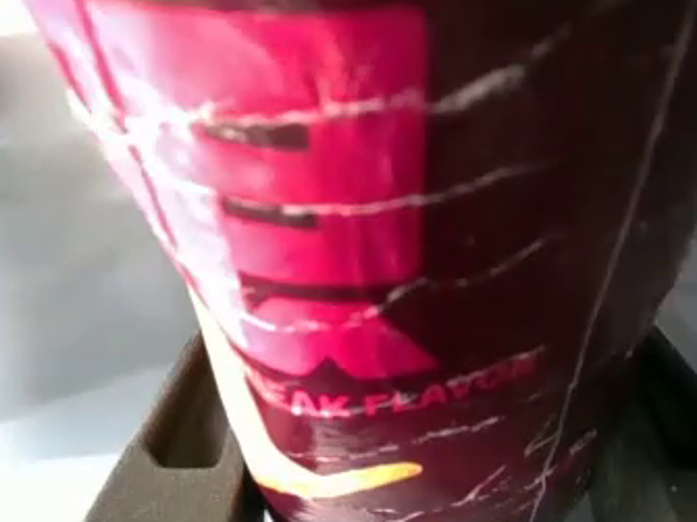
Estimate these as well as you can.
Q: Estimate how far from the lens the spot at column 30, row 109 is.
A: Around 34.8cm.
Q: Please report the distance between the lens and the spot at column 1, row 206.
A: Around 30.3cm.
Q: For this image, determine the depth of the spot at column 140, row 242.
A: Around 28.2cm.
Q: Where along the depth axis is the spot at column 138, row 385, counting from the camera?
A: Around 23.8cm.
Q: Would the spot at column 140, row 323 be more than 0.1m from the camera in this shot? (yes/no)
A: Yes.
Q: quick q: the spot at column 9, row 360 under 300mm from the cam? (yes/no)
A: Yes.
